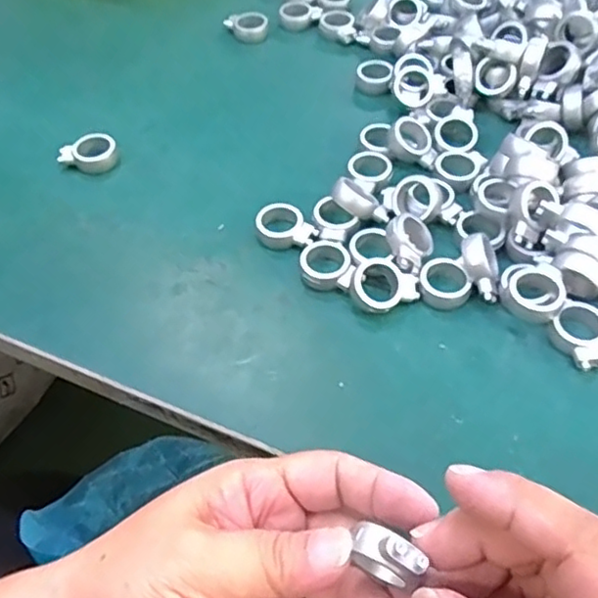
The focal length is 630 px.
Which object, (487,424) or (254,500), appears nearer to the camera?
(254,500)

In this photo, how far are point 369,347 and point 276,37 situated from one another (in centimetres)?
28.1

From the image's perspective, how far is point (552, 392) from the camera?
27.8 centimetres

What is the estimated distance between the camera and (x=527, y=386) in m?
0.28

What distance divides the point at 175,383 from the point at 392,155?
0.19 m

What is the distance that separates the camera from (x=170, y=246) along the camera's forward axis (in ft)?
1.11

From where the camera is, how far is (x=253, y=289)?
32.3 cm

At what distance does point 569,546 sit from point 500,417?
11.6 centimetres

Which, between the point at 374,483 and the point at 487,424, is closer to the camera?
the point at 374,483

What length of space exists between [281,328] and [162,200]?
114 mm

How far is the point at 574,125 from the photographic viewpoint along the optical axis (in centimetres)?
37.9

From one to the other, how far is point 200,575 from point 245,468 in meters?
0.04

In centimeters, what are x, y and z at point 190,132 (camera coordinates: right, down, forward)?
(-7.0, -10.7, 40.3)

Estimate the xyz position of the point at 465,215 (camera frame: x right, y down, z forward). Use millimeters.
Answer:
(89, -44, 334)

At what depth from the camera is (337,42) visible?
0.46 m

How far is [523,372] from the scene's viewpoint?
0.934 ft

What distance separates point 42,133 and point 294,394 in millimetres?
244

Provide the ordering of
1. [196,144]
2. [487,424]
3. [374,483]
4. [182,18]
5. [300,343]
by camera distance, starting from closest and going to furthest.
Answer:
[374,483] < [487,424] < [300,343] < [196,144] < [182,18]

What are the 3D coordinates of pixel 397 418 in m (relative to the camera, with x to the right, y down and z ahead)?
(0.043, 0.052, 0.270)

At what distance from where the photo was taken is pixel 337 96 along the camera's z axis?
0.42 m

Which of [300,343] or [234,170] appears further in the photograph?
[234,170]

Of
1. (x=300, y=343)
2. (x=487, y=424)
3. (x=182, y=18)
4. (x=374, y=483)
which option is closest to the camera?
(x=374, y=483)

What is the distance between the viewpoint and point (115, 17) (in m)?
0.49
